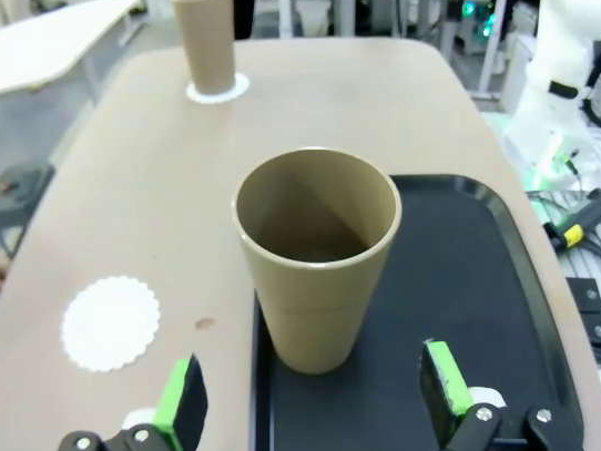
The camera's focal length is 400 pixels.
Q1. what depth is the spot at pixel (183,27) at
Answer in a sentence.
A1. The z-distance from the camera to the spot at pixel (183,27) is 0.481 meters.

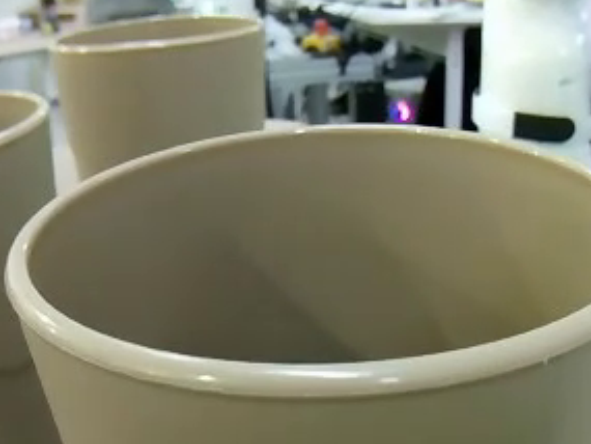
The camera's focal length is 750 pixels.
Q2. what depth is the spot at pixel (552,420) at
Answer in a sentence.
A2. The z-distance from the camera to the spot at pixel (552,420) is 0.067 meters.

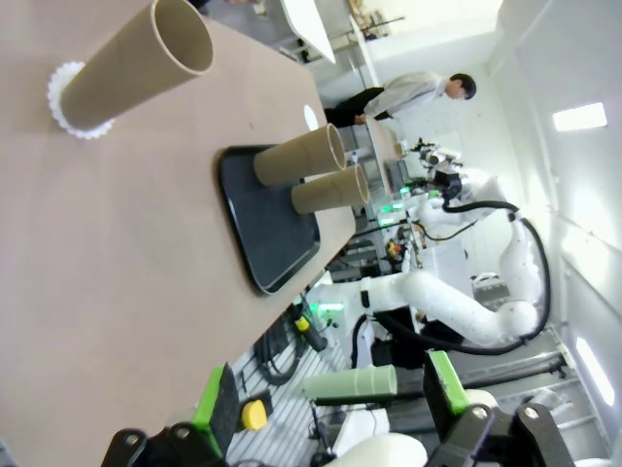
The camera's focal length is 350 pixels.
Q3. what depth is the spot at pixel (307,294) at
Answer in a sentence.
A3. The z-distance from the camera to the spot at pixel (307,294) is 1.101 meters.

